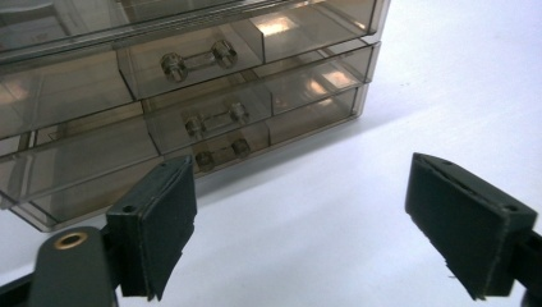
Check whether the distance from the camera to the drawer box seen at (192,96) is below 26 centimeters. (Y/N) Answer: Y
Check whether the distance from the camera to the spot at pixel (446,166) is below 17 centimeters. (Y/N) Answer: Y
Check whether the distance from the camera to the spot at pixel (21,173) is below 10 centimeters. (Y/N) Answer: N
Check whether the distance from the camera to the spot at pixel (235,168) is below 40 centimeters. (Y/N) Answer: Y
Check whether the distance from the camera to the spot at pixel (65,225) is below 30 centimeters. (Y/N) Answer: Y
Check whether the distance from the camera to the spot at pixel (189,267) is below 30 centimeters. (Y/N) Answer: Y
